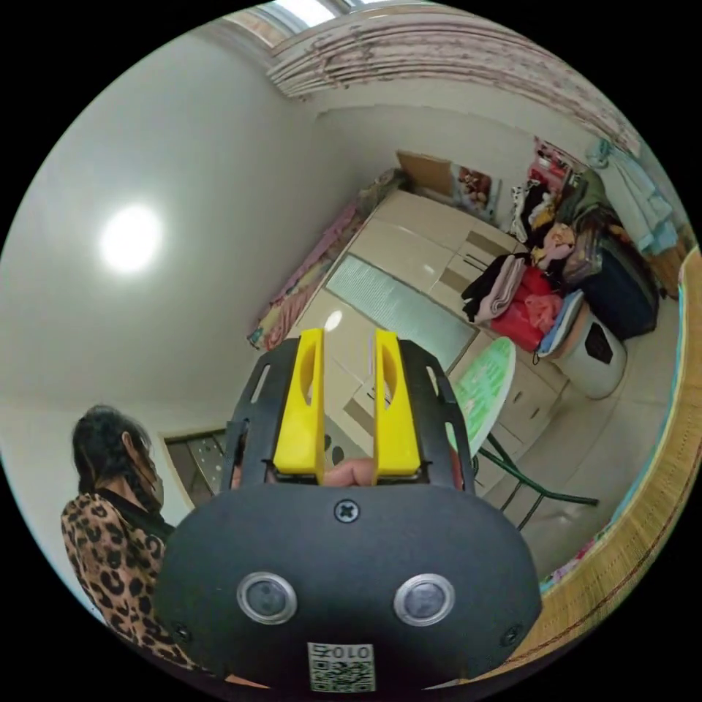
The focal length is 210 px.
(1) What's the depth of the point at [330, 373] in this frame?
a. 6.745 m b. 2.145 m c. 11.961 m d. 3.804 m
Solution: b
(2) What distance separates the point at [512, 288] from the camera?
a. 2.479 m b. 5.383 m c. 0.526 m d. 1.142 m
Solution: d
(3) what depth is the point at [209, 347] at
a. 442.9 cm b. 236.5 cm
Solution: b
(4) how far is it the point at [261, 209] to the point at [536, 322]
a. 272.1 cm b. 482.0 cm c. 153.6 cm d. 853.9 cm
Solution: a
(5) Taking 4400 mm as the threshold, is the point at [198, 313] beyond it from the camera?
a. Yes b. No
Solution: b
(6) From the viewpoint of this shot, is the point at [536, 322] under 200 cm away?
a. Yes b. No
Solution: a
